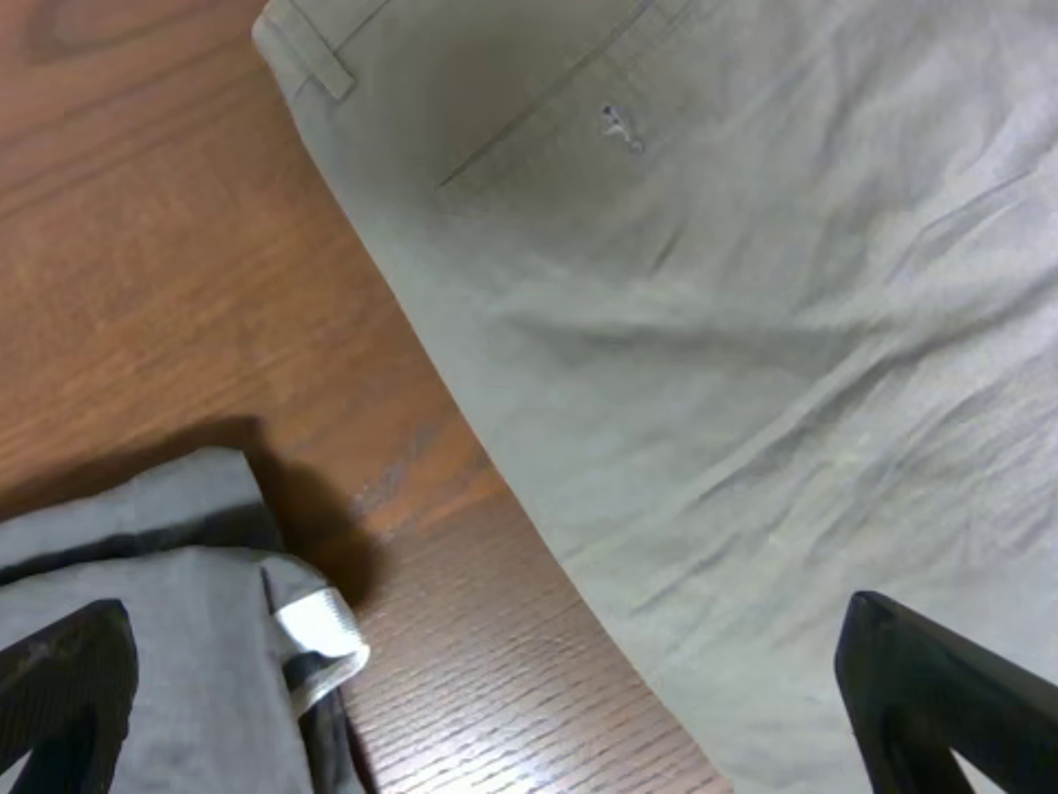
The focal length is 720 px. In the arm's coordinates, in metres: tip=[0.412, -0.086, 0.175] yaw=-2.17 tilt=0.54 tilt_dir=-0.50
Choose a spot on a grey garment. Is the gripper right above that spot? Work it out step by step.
Grey garment: pixel (779, 232)
Where the gripper would land: (512, 535)
Error right in the image ≈ 0.096 m
Error up in the image ≈ 0.108 m
Image right, in the arm's axes = (cos(yaw), sin(yaw)) = (cos(-2.17), sin(-2.17)) = (-0.564, -0.826)
Image up, in the arm's axes = (-sin(yaw), cos(yaw)) = (0.826, -0.564)
Move = error right * image right + error up * image up = 0.096 * (-0.564, -0.826) + 0.108 * (0.826, -0.564) = (0.035, -0.140) m
New position = tip + move = (0.412, -0.086) + (0.035, -0.140) = (0.447, -0.226) m
Length of the move = sqrt(0.035^2 + (-0.140)^2) = 0.144 m
Lined up (within 0.02 m)? 0.144 >= 0.02, so no
